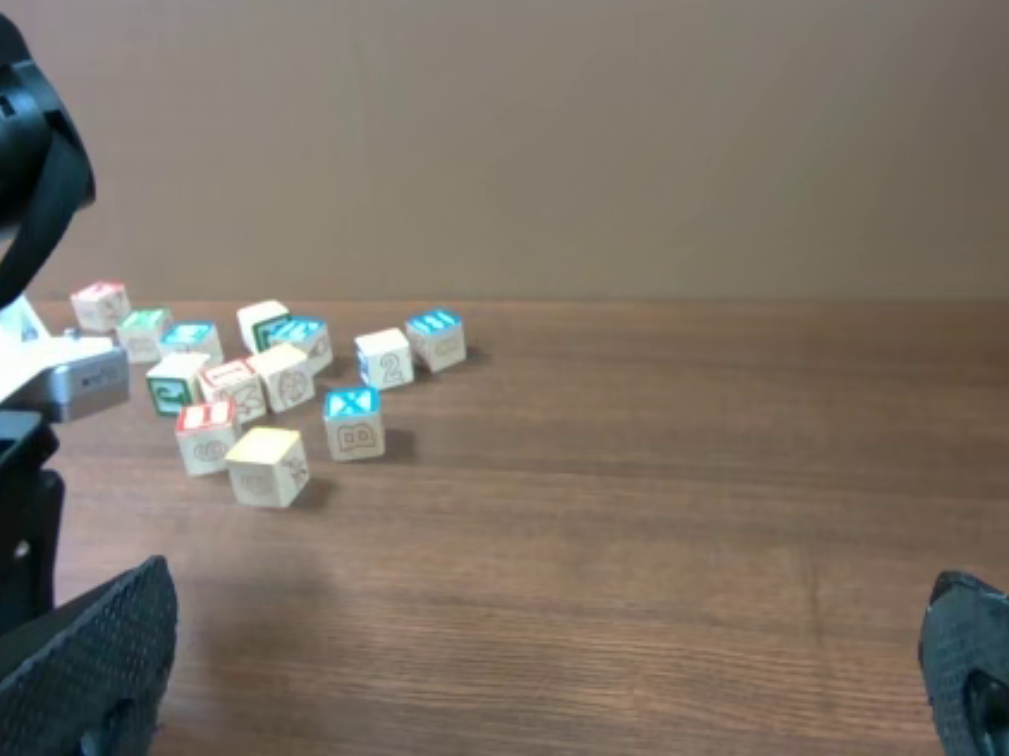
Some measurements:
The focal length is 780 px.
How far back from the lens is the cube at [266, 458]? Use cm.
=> Maybe 40.0 cm.
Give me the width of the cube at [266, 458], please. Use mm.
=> Best guess: 39 mm.
